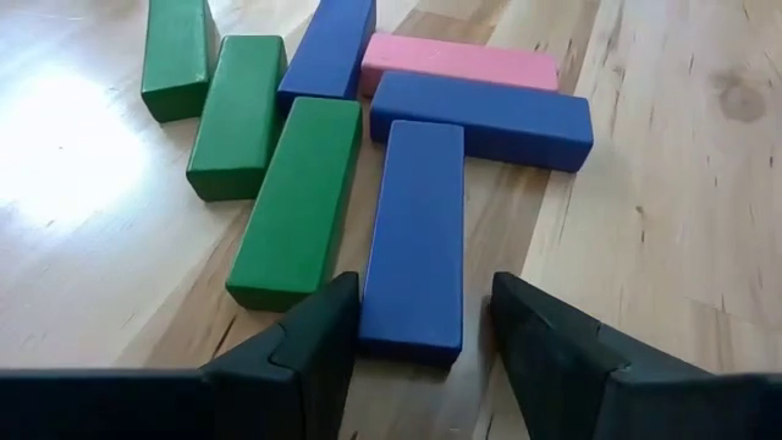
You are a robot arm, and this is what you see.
If a sheet were pulled sideways across the picture so it covered the blue block @ x=416, y=232 before the green block @ x=297, y=201, which side would it come from, left or right? Return JSON.
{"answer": "right"}

If every pixel's y is replaced by the image height minus y, which side of the blue block @ x=416, y=232 does the green block @ x=297, y=201 land on, left or right? Return JSON.
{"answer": "left"}

